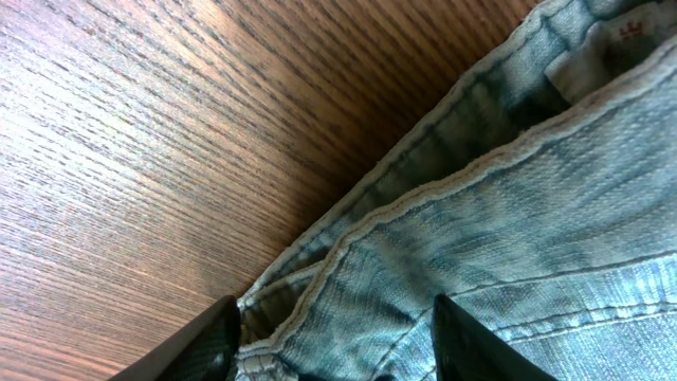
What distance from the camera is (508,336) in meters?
0.125

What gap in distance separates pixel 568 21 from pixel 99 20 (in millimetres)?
105

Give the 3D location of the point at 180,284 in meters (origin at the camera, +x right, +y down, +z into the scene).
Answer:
(-0.054, 0.031, 0.116)

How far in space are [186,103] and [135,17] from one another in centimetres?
2.0

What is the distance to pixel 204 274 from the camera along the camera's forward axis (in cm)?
11.5

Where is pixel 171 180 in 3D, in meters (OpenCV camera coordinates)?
(-0.047, -0.003, 0.095)

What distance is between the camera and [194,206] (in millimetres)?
100

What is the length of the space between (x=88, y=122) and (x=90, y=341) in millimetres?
90

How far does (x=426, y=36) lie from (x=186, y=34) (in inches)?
2.17

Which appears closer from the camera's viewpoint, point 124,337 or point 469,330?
point 469,330

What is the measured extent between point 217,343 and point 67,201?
0.197 feet

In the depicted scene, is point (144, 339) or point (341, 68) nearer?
point (341, 68)

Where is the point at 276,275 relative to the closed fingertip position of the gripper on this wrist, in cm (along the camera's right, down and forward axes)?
(-2.0, -0.6, 1.8)

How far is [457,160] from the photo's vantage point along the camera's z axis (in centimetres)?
9.3

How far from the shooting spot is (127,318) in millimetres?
122

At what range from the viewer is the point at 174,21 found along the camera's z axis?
0.245 feet

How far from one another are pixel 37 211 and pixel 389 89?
0.338 ft

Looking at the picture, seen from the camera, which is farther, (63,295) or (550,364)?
(550,364)

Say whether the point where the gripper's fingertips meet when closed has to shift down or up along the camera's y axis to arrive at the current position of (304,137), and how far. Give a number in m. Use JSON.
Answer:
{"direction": "up", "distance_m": 0.048}

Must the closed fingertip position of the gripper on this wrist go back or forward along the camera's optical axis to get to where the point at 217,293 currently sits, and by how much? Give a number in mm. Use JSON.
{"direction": "forward", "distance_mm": 25}

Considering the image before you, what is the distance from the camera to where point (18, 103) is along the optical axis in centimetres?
8.0

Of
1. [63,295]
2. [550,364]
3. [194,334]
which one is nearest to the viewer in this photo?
[194,334]

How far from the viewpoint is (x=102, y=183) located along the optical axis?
93 mm

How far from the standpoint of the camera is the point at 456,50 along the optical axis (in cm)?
8.4

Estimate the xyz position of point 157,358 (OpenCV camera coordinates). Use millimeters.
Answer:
(-33, 30, 61)

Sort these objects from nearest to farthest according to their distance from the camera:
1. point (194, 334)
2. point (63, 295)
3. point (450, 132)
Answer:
1. point (194, 334)
2. point (450, 132)
3. point (63, 295)

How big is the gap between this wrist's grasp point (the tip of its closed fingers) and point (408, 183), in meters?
0.041
